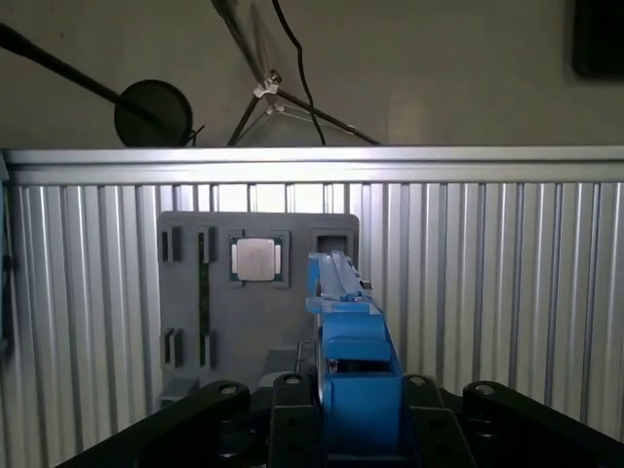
| viewer distance to the spot at [57, 163] | 0.398 m |
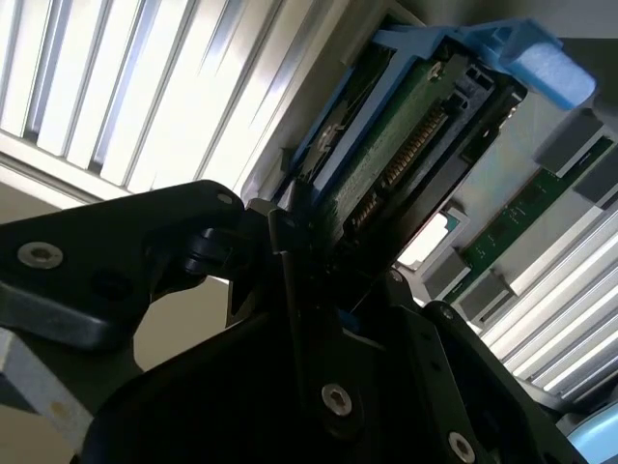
| viewer distance to the spot at [458, 346] | 0.100 m |
